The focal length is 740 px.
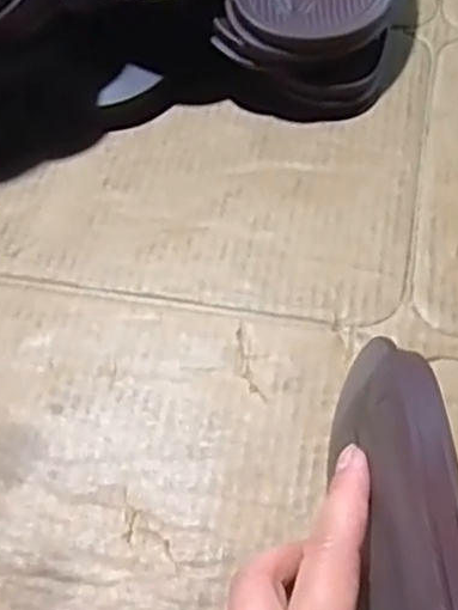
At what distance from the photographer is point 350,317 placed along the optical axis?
0.360 m

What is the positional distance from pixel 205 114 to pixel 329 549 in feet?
0.975

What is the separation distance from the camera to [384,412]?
0.261 m

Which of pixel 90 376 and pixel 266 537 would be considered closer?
pixel 266 537

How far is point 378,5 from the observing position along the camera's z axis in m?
0.452

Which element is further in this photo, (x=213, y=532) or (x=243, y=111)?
(x=243, y=111)

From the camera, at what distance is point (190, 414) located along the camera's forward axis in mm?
337

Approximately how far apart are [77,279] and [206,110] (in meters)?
0.141

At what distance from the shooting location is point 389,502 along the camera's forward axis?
243 millimetres

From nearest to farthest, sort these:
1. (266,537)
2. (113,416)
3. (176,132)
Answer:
(266,537) → (113,416) → (176,132)

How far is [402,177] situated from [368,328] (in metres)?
0.104

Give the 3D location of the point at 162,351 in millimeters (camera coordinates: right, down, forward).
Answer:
(-31, 23, 355)

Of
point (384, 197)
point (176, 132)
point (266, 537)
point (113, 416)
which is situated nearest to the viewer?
point (266, 537)

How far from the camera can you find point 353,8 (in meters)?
0.446

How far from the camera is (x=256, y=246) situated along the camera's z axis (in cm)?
38.9

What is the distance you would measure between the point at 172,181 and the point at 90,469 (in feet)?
0.565

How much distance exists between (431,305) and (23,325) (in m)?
0.201

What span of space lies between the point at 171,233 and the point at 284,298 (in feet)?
0.239

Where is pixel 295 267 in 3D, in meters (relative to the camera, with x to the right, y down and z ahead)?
(0.035, -0.019, 0.380)

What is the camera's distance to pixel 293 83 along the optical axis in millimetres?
435

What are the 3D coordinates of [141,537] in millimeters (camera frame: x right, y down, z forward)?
(-37, 99, 310)

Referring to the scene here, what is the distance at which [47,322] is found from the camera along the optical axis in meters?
0.371

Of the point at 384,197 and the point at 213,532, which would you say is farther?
the point at 384,197
